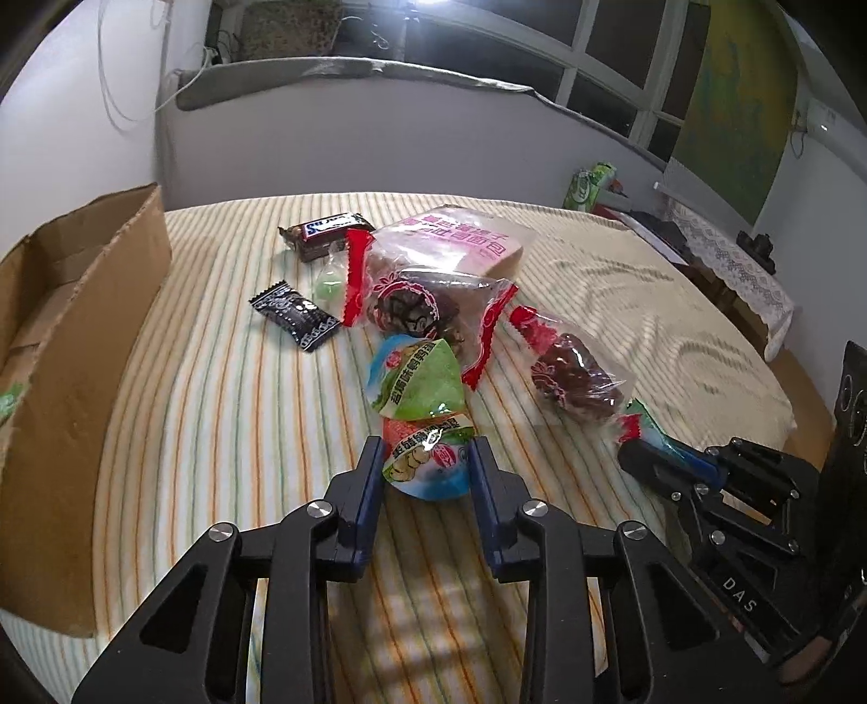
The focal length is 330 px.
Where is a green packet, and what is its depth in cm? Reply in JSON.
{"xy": [413, 382], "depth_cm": 12.9}
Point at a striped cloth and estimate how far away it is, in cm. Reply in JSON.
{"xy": [236, 426], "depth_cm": 11.8}
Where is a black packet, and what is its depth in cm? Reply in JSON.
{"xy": [281, 304], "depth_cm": 16.3}
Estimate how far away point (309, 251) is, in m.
0.204
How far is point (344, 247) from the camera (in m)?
0.221
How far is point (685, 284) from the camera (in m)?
0.345
